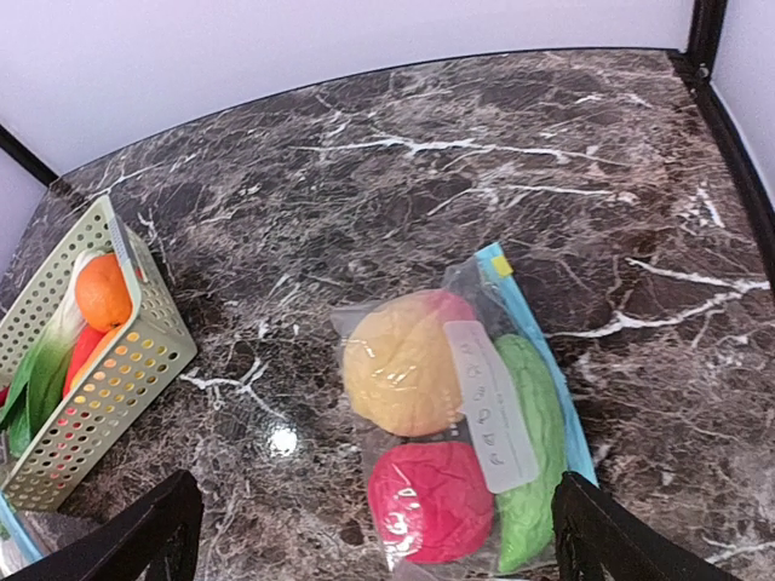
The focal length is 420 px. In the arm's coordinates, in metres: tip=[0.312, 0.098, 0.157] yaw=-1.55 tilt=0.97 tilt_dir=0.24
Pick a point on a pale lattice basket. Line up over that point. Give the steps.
Pale lattice basket: at (154, 345)
Spot straight below the gripper: (441, 496)
Gap right in the image ≈ -0.215 m
Gap up in the image ≈ 0.100 m
Image right, in the arm's axes = (cos(yaw), sin(yaw)) = (cos(-1.55), sin(-1.55)) = (0.021, -1.000)
Image up, in the arm's axes = (-sin(yaw), cos(yaw)) = (1.000, 0.021)
Move = gap right × image right + gap up × image up = -0.215 × (0.021, -1.000) + 0.100 × (1.000, 0.021) = (0.095, 0.217) m
Goal = tip + move = (0.312, 0.098) + (0.095, 0.217) = (0.407, 0.315) m
Length of the move = √(0.095² + 0.217²) = 0.237 m
Lined up to begin with (within 0.02 m)? 0.237 ≥ 0.02, so no
